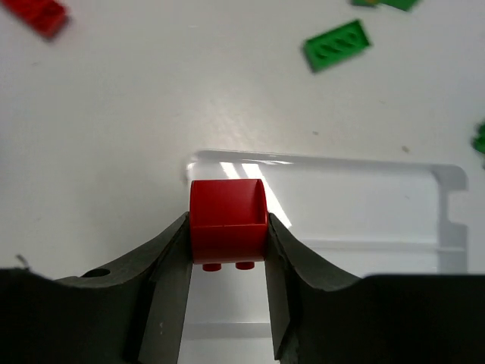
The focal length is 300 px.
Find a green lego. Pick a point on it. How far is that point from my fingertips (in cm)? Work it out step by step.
Where the fingertips would meet: pixel (230, 219), depth ~ 14.9 cm
Green lego: pixel (345, 41), depth ~ 29.8 cm
Ahead = object depth - fingertip depth = 29.8 - 14.9 = 14.9 cm
Right of the fingertips ~ 11.1 cm
Down from the fingertips ~ -16.3 cm
Straight-line distance = sqrt(ahead**2 + right**2 + down**2) = sqrt(14.9**2 + 11.1**2 + (-16.3)**2) = 24.7 cm
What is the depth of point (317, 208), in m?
0.297
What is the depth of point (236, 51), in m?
0.296
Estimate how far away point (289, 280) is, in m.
0.074
